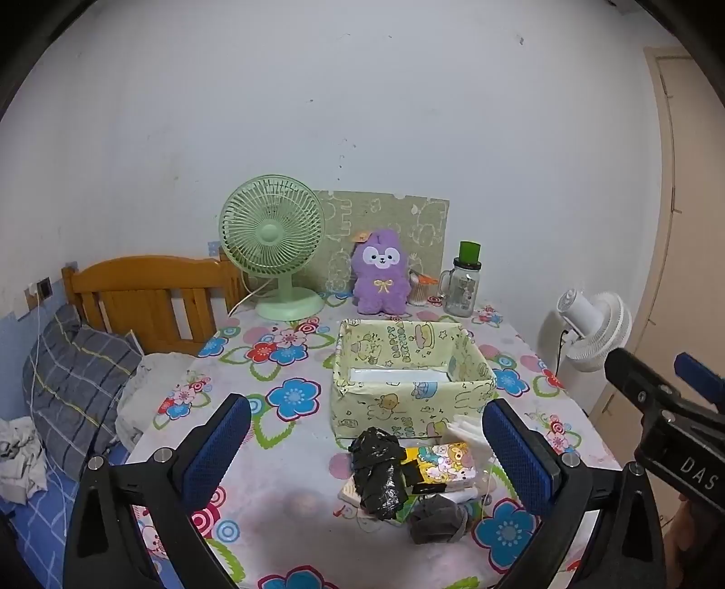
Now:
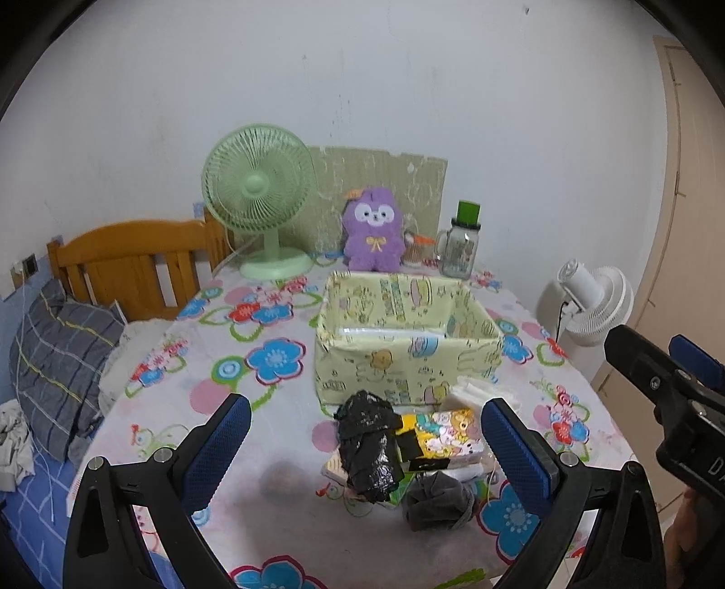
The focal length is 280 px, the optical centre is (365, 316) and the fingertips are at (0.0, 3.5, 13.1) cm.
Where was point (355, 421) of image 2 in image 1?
[366, 454]
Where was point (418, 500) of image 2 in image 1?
[420, 518]
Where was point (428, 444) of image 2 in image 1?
[428, 472]
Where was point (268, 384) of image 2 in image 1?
[289, 421]
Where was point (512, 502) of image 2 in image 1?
[504, 520]
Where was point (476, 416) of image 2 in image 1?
[470, 446]
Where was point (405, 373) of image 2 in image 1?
[409, 411]
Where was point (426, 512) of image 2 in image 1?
[426, 528]
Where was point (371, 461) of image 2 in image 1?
[380, 486]
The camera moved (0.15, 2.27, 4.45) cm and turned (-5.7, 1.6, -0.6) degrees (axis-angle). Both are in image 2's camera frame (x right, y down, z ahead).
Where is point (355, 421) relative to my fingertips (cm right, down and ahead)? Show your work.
Same point in image 1: (366, 454)
Lens distortion: small
With the camera's turn undone = (366, 454) rotated by (5.7, -1.6, 0.6) degrees = (357, 421)
Shift in x = 357 - 355 = 2 px, too small to triangulate
Depth by eye ≈ 21.9 cm
Right of the camera ≈ -0.8 cm
Down from the camera ≈ 8.7 cm
From the fingertips = (right, down, depth) - fingertips = (-0.8, 8.7, 21.9) - (0.0, 3.5, 13.1) = (-0.8, 5.2, 8.8) cm
Is that point where the fingertips would close? no
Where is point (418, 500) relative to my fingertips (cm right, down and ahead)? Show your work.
Same point in image 1: (420, 518)
Lens distortion: too large to triangulate
Depth by eye ≈ 18.8 cm
Right of the camera ≈ 4.3 cm
Down from the camera ≈ 15.0 cm
From the fingertips = (right, down, depth) - fingertips = (4.3, 15.0, 18.8) - (0.0, 3.5, 13.1) = (4.3, 11.5, 5.7) cm
Is that point where the fingertips would close? no
